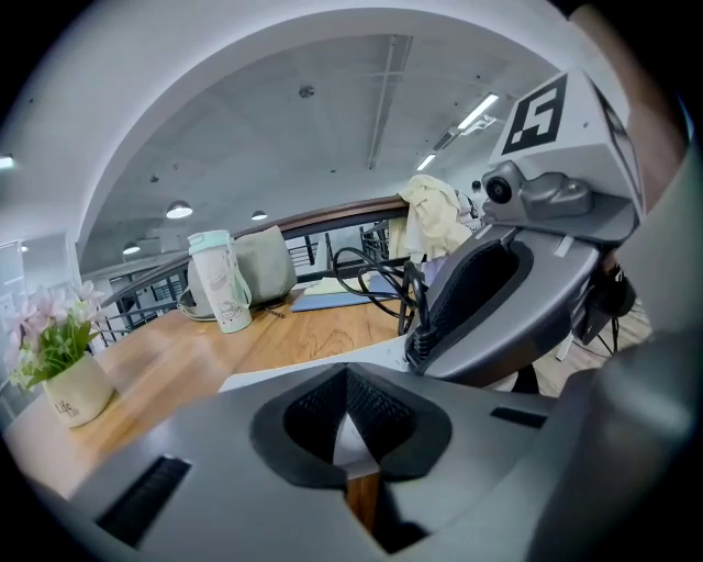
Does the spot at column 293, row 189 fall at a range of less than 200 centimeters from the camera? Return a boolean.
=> False
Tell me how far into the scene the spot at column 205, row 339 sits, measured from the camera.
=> 25.6 centimeters
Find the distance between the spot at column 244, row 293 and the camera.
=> 27.8 centimeters
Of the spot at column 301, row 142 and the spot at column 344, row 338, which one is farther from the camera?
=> The spot at column 301, row 142
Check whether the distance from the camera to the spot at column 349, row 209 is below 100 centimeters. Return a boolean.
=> True
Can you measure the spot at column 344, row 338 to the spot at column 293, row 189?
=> 568.0 centimeters
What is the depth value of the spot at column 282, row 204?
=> 493.4 centimeters
